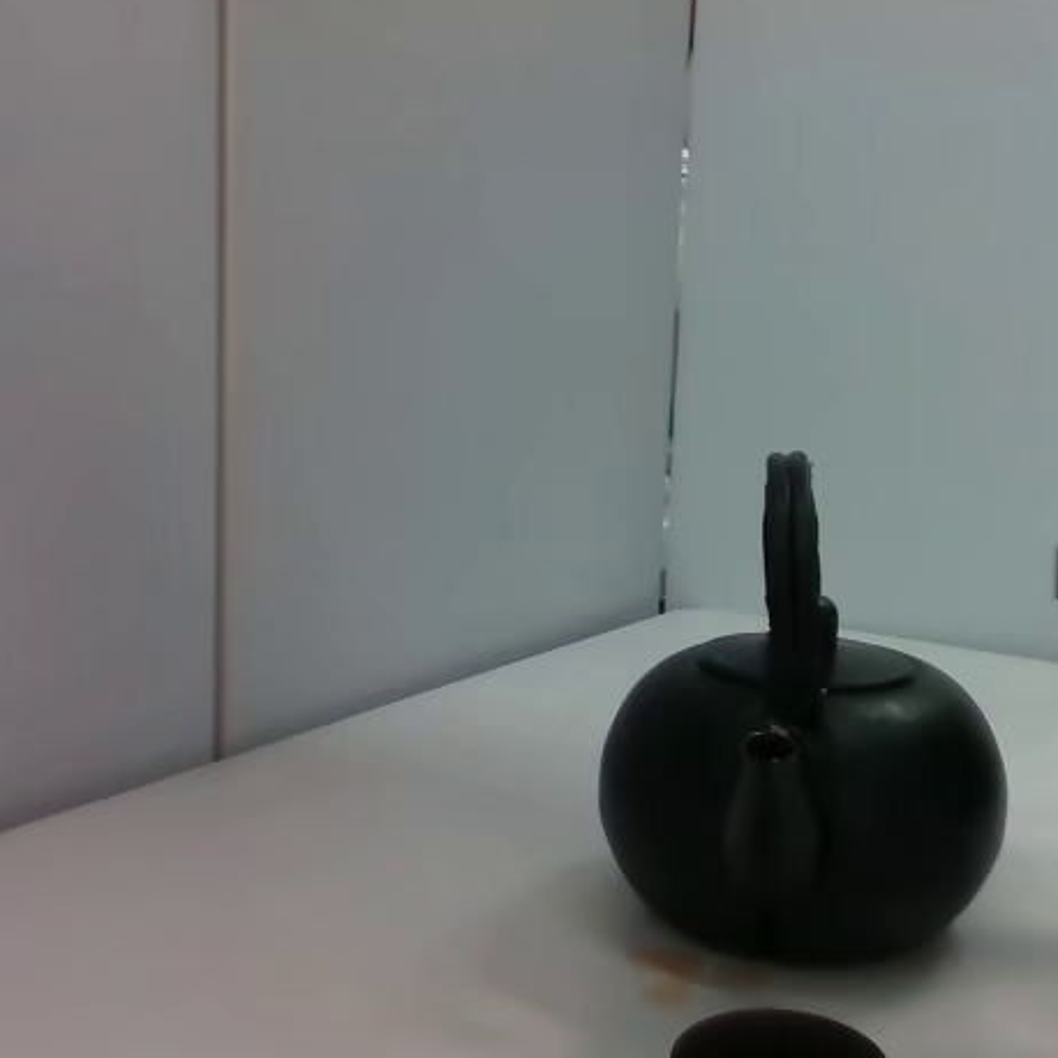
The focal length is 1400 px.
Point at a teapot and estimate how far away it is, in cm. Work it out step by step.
Pixel: (805, 807)
Opposite edges: (673, 653), (999, 847)
Size in pixels = √((999 − 673)² + (847 − 653)²) = 379 px
Actual size ≈ 12.0 cm
Distance = focal length × actual size ÷ size in pixels = 1400 × 12.0 ÷ 379 = 44.3 cm
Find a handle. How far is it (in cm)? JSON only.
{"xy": [791, 539], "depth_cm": 43.2}
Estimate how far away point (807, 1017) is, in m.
0.350
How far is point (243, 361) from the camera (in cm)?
60.4
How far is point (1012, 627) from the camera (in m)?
0.867
